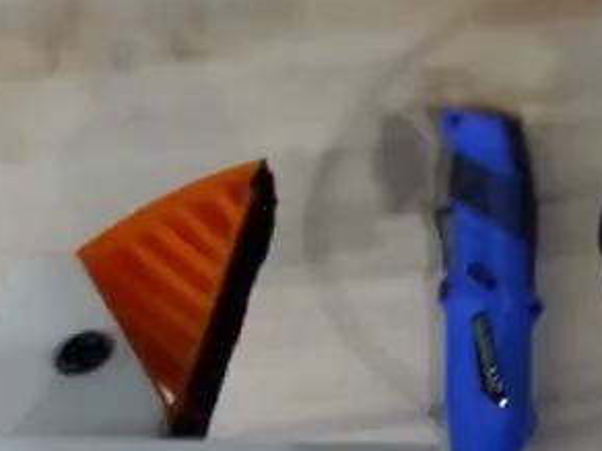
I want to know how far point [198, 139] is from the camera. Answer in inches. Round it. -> 17 in
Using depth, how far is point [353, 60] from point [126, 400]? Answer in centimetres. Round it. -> 31 cm
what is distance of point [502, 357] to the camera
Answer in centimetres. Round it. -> 39 cm
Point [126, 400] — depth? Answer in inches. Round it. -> 6 in
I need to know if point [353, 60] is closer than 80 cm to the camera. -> Yep
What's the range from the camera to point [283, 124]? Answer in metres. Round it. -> 0.43 m
